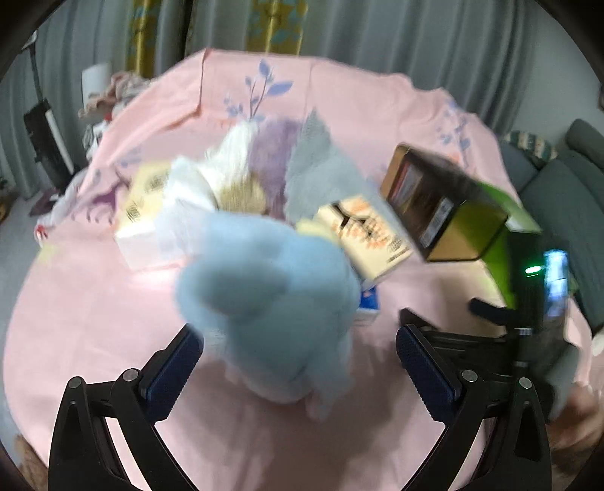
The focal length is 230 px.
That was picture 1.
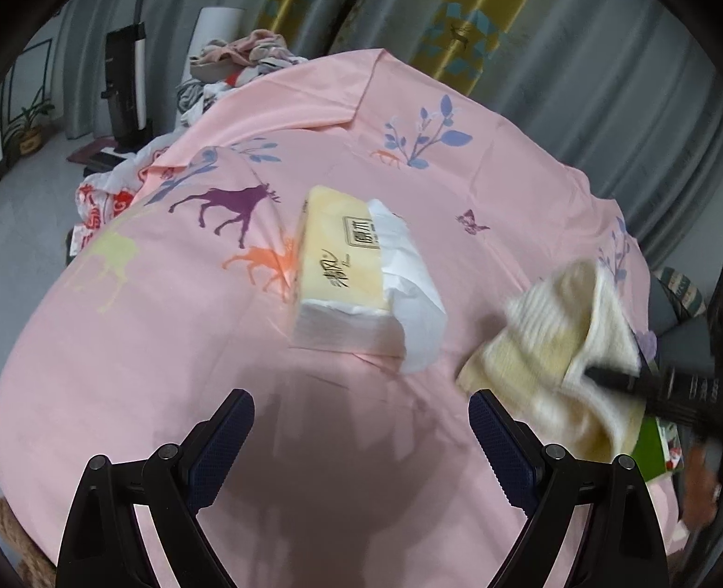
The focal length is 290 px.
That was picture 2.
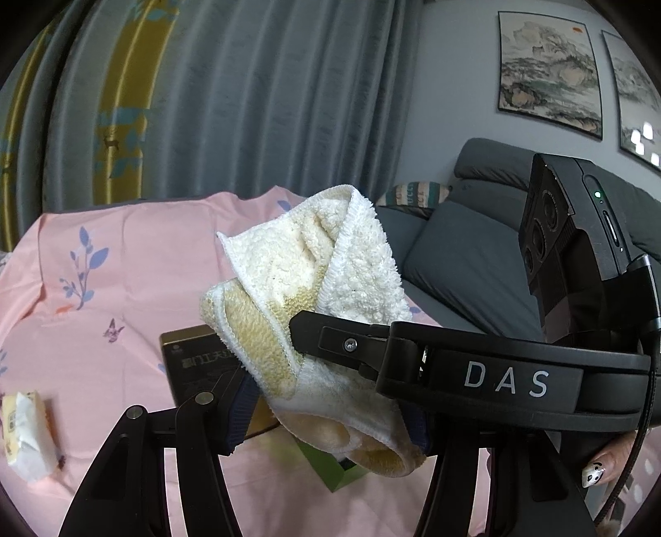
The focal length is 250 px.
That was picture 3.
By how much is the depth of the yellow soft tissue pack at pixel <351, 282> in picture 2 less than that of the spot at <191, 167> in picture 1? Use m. 0.041 m
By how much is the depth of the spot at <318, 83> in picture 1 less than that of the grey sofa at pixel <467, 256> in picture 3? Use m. 0.292 m
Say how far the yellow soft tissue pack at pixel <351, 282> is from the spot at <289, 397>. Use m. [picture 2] about 0.075 m
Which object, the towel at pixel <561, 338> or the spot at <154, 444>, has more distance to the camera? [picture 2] the towel at pixel <561, 338>
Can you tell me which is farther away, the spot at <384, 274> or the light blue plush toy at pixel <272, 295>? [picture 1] the spot at <384, 274>
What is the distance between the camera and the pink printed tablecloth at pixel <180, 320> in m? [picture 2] about 0.152 m
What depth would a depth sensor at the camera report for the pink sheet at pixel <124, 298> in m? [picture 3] about 0.454 m
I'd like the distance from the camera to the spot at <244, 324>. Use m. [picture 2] about 0.171 m
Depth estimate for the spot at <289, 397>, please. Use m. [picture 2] about 0.153 m
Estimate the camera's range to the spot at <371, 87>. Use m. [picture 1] about 0.477 m
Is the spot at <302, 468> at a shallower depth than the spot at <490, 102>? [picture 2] yes
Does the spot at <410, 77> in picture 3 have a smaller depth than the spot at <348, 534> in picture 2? no
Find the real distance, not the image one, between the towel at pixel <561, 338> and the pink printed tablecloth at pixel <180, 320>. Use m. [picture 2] about 0.240 m
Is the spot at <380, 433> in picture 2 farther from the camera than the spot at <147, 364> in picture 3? no
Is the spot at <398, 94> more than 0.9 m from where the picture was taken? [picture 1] no
